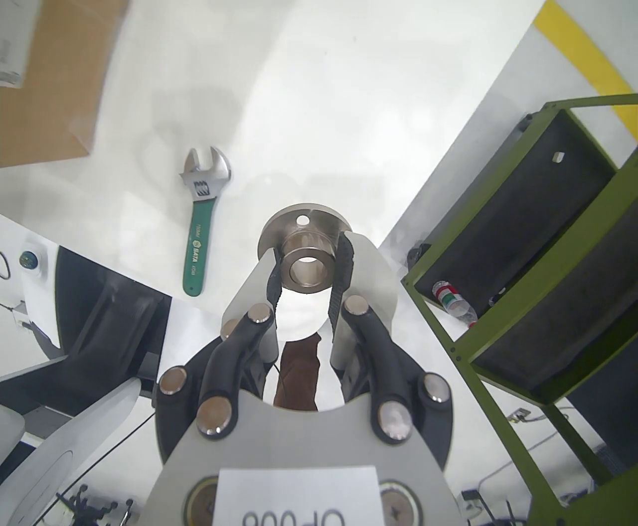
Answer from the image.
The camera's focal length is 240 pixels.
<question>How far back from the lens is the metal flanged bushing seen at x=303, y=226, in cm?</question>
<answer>In this image, the depth of the metal flanged bushing seen at x=303, y=226 is roughly 13.0 cm.</answer>
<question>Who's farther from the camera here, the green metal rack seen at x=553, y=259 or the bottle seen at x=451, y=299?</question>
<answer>Ranking the green metal rack seen at x=553, y=259 and the bottle seen at x=451, y=299 by depth, the farther comes out as the bottle.</answer>
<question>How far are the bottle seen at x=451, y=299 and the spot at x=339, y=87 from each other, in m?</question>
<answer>From the bottle seen at x=451, y=299 to the spot at x=339, y=87 it is 0.746 m.</answer>
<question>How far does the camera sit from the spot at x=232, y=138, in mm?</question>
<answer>From the lens, the spot at x=232, y=138 is about 200 mm away.</answer>
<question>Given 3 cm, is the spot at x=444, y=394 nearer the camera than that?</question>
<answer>No</answer>
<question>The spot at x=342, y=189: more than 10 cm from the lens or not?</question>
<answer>Yes</answer>
